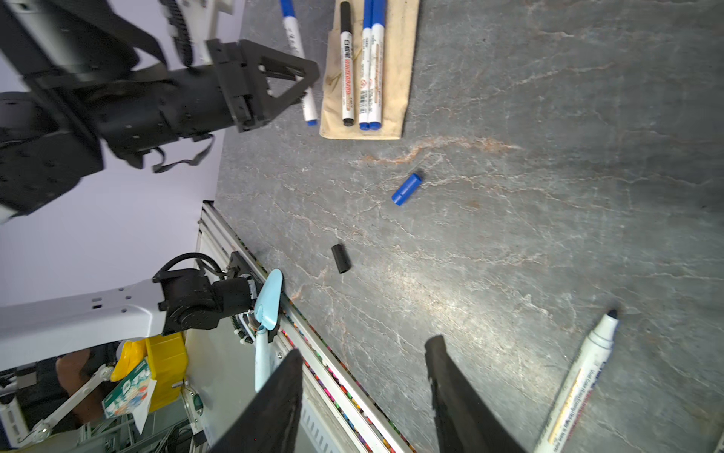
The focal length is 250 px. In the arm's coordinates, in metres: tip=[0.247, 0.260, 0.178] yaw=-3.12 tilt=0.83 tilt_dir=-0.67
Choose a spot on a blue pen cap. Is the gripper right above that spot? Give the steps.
Blue pen cap: at (408, 187)
Spot straight below the gripper: (486, 282)
Offset right in the image ≈ -0.070 m
Offset up in the image ≈ 0.083 m
Image right, in the arm's axes = (cos(yaw), sin(yaw)) = (cos(-3.12), sin(-3.12)) = (-1.000, -0.022)
Image up, in the arm's axes = (-sin(yaw), cos(yaw)) = (0.022, -1.000)
Move = offset right · image right + offset up · image up = -0.070 · (-1.000, -0.022) + 0.083 · (0.022, -1.000) = (0.072, -0.081) m
New position = tip + move = (0.247, 0.260) + (0.072, -0.081) = (0.319, 0.179) m
Distance to move = √(0.072² + (-0.081)²) = 0.108 m
Lined up (within 0.02 m)? 0.108 ≥ 0.02, so no
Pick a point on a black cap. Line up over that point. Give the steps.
Black cap: at (343, 22)
Spot straight below the gripper: (486, 282)
Offset right in the image ≈ -0.152 m
Offset up in the image ≈ 0.277 m
Image right, in the arm's axes = (cos(yaw), sin(yaw)) = (cos(-3.12), sin(-3.12)) = (-1.000, -0.022)
Image up, in the arm's axes = (-sin(yaw), cos(yaw)) = (0.022, -1.000)
Move = offset right · image right + offset up · image up = -0.152 · (-1.000, -0.022) + 0.277 · (0.022, -1.000) = (0.158, -0.274) m
New position = tip + move = (0.247, 0.260) + (0.158, -0.274) = (0.405, -0.014) m
Distance to move = √(0.158² + (-0.274)²) = 0.316 m
Lined up before moving (within 0.02 m)? 0.316 ≥ 0.02, so no
